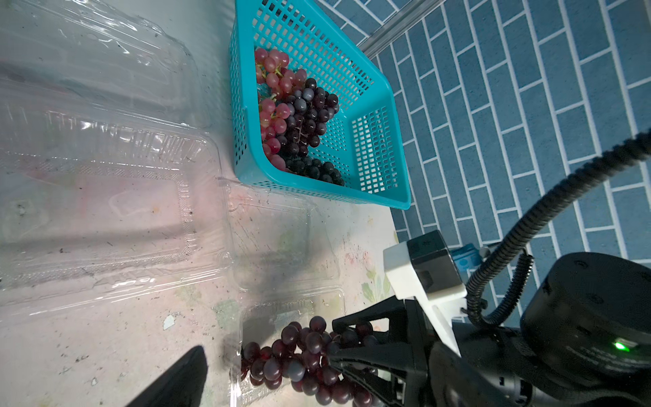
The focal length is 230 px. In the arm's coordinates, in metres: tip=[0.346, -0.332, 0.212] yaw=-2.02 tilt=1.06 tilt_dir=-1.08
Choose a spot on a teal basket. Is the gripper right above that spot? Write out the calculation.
Teal basket: at (290, 26)
Where the gripper would land: (173, 318)
Error right in the image ≈ 0.064 m
Error up in the image ≈ 0.369 m
Image right, in the arm's axes = (cos(yaw), sin(yaw)) = (cos(-2.02), sin(-2.02)) = (-0.434, -0.901)
Image up, in the arm's axes = (-sin(yaw), cos(yaw)) = (0.901, -0.434)
Move = error right * image right + error up * image up = 0.064 * (-0.434, -0.901) + 0.369 * (0.901, -0.434) = (0.305, -0.218) m
New position = tip + move = (0.346, -0.332) + (0.305, -0.218) = (0.651, -0.550) m
Length of the move = sqrt(0.305^2 + (-0.218)^2) = 0.375 m
Lined up (within 0.02 m)? 0.375 >= 0.02, so no
